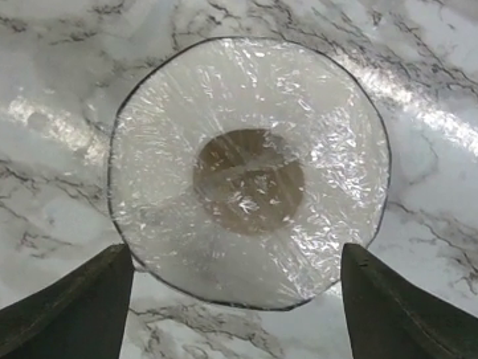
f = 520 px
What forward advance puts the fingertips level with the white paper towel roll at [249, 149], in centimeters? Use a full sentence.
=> Looking down the gripper's axis, the fingertips are behind the white paper towel roll at [249, 149] by 4.2 centimeters.
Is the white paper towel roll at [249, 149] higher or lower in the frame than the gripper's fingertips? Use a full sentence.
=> In the frame, the white paper towel roll at [249, 149] appears higher than the gripper's fingertips.
